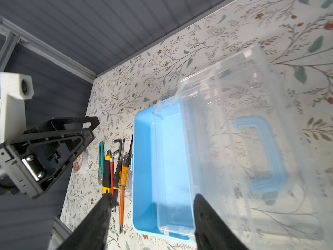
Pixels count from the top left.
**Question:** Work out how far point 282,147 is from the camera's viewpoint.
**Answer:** 26.4 centimeters

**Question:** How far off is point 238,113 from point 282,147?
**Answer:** 9.3 centimeters

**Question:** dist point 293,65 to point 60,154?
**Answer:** 41.6 centimeters

